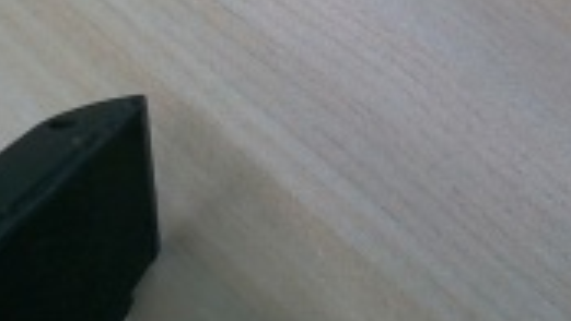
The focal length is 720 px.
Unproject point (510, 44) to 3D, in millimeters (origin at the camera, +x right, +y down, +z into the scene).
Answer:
(35, -18, 108)

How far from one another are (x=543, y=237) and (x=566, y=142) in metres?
0.01

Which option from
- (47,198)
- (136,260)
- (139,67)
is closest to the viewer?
(47,198)

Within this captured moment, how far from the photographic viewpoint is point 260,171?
0.354 feet

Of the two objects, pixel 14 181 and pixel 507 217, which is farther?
pixel 507 217

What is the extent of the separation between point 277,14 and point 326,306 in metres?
0.05

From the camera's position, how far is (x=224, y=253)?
4.13 inches

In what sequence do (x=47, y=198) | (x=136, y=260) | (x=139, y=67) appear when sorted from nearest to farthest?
(x=47, y=198) < (x=136, y=260) < (x=139, y=67)

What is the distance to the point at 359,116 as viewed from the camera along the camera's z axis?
108mm

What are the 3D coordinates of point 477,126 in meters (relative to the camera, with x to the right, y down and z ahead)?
(0.029, -0.005, 0.105)

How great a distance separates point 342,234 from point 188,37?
41mm

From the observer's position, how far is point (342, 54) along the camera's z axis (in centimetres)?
11.2

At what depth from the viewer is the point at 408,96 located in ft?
0.35

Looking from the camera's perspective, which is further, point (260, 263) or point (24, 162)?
point (260, 263)

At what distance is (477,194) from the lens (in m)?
0.10

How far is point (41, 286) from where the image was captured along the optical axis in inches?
2.71

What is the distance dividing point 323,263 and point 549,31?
0.05m

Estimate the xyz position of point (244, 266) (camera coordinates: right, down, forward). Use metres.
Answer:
(-0.005, 0.014, 0.104)

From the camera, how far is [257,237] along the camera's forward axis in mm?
105

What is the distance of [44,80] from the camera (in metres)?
0.12
